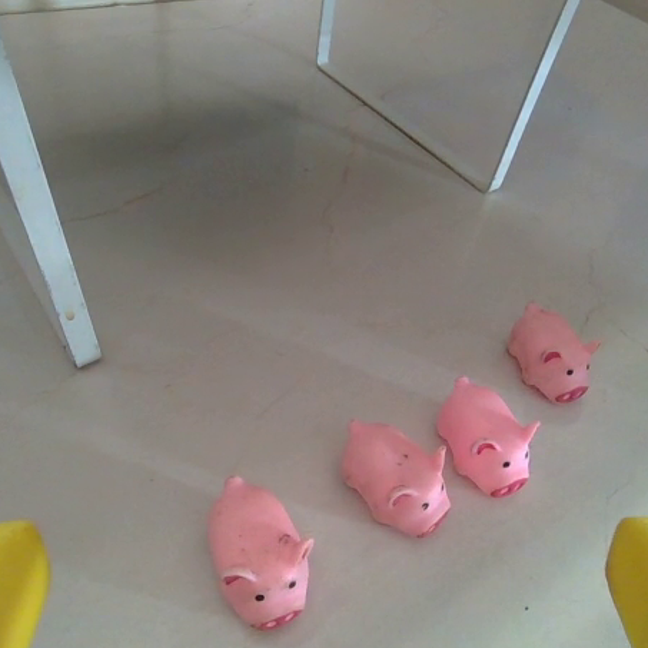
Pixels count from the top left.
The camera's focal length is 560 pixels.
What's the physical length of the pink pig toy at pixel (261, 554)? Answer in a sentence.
The estimated length of the pink pig toy at pixel (261, 554) is 0.046 meters.

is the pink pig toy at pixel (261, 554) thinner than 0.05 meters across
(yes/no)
Yes

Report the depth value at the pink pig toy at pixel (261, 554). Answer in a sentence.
Relative to the camera, the pink pig toy at pixel (261, 554) sits at a depth of 0.184 meters.

